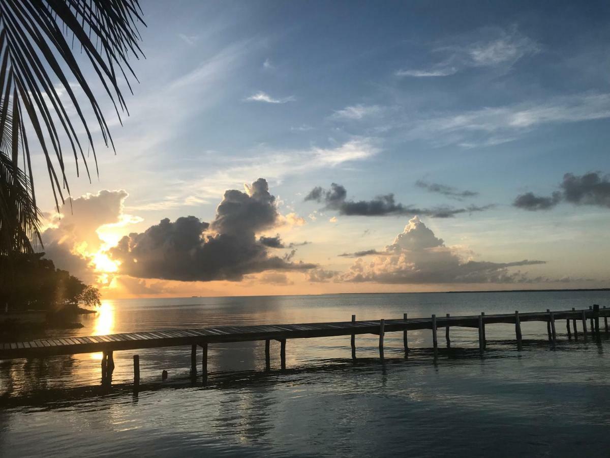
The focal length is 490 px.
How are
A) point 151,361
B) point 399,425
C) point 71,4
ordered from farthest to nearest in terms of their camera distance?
point 151,361
point 399,425
point 71,4

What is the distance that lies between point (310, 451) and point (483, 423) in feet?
22.7

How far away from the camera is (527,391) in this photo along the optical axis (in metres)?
23.3

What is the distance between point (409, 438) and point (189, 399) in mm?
10967

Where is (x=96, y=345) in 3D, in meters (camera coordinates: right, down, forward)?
(-10.11, 5.63, 23.59)

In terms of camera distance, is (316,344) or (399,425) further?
(316,344)

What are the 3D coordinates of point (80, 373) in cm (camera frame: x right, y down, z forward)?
(-1459, 940, 3166)

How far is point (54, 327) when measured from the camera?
252 ft

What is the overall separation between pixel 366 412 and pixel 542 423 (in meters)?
6.52

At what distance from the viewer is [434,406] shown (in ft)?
68.0

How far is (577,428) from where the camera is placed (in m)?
17.2

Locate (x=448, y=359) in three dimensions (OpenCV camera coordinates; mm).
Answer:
(10376, 9418, 35312)

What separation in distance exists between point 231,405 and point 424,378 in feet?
38.2

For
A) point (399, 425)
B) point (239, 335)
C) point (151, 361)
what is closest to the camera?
point (399, 425)

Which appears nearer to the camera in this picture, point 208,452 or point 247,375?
point 208,452

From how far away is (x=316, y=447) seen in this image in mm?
15656

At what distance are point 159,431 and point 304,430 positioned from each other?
5.12m

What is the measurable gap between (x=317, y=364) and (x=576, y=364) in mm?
17052

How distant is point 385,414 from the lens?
19547 millimetres

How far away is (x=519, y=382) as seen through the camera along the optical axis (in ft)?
84.2

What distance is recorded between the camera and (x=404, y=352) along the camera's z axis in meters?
39.2

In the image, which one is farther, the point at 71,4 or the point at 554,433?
the point at 554,433

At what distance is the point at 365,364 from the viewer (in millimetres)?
33969
